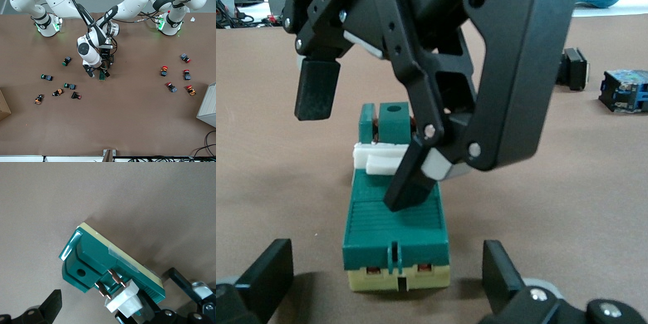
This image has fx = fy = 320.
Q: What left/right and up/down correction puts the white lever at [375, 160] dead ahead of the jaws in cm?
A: Left 0.4 cm and up 5.2 cm
